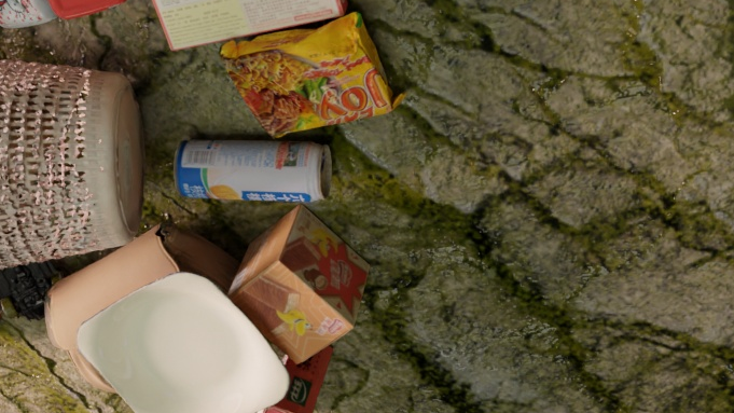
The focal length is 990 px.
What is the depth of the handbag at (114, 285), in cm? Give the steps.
Opposite edges: (79, 374), (221, 248)
Actual size: about 18.7 cm
Apparent size = sqrt((221 - 79)^2 + (374 - 248)^2) = 190 px
Distance from the camera = focal length * actual size / apparent size = 990 * 18.7 / 190 = 97.4 cm
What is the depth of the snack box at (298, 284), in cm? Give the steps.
Opposite edges: (260, 237), (346, 334)
Actual size: about 12.0 cm
Apparent size = sqrt((346 - 260)^2 + (334 - 237)^2) = 130 px
Distance from the camera = focal length * actual size / apparent size = 990 * 12.0 / 130 = 91.4 cm
